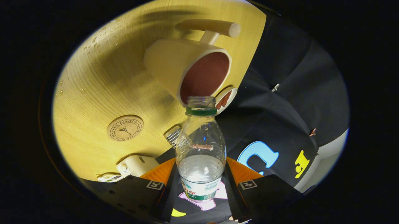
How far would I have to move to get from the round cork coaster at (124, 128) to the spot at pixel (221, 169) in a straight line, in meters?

0.232 m

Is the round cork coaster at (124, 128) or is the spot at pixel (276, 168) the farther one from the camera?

the spot at pixel (276, 168)

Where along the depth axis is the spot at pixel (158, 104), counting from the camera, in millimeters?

242 mm

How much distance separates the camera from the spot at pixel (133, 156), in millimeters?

260 mm

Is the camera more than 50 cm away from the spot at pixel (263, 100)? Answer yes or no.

yes

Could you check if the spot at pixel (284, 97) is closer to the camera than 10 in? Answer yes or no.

no

